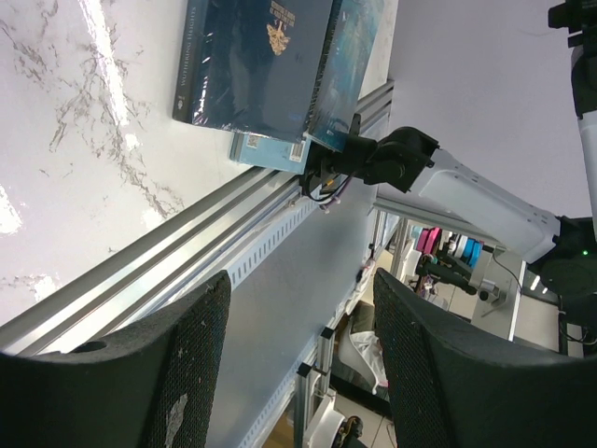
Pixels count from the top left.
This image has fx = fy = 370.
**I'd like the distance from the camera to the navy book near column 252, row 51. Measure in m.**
Roughly 0.300 m from the viewpoint.

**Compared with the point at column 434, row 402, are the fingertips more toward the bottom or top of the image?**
The fingertips are closer to the top edge than the point at column 434, row 402.

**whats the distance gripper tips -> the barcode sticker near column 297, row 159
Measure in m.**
The gap is 0.332 m.

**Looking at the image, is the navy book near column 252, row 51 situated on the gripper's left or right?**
left

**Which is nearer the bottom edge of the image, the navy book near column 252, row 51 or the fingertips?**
The fingertips are closer to the bottom edge than the navy book near column 252, row 51.

